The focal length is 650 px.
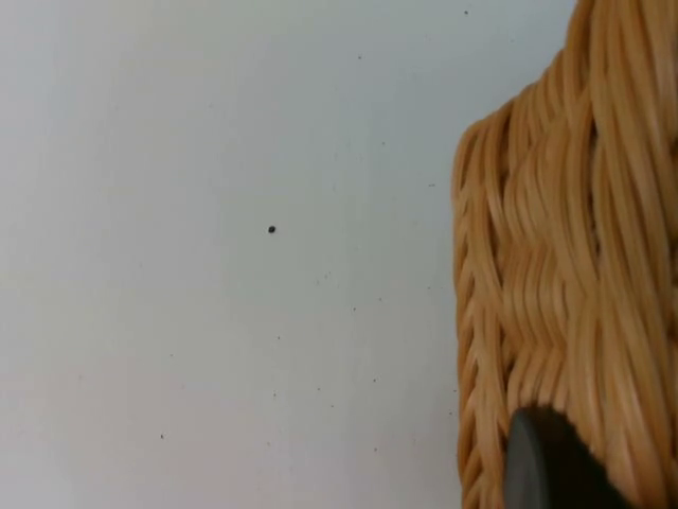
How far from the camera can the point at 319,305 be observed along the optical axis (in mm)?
211

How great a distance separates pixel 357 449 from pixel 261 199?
87 millimetres

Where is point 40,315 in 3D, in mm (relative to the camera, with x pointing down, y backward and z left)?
(14, -181, 83)

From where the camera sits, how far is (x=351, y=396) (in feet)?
0.701

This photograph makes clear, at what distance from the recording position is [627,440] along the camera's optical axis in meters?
0.091

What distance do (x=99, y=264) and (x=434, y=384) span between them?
4.51 inches

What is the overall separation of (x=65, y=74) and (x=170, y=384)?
0.307 ft

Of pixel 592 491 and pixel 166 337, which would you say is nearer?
pixel 592 491

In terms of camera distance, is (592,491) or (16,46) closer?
(592,491)

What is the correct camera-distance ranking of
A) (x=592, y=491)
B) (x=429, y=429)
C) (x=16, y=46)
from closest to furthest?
(x=592, y=491)
(x=16, y=46)
(x=429, y=429)

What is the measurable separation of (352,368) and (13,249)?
0.350 ft

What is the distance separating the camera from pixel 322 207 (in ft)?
0.697

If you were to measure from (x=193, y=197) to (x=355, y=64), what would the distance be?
2.80 inches

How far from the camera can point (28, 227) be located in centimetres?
18.0

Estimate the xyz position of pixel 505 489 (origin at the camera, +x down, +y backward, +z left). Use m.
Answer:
(0.042, -0.123, -0.031)

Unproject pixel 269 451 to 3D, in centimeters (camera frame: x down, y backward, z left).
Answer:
(5.8, -20.3, 2.3)

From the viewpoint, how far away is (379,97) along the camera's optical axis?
0.220 m

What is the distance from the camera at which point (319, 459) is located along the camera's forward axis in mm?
209

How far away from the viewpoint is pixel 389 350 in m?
0.218

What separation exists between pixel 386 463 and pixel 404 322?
0.153ft

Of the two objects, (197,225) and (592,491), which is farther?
(197,225)

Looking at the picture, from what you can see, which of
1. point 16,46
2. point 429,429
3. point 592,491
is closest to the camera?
point 592,491

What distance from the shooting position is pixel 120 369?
0.189 meters
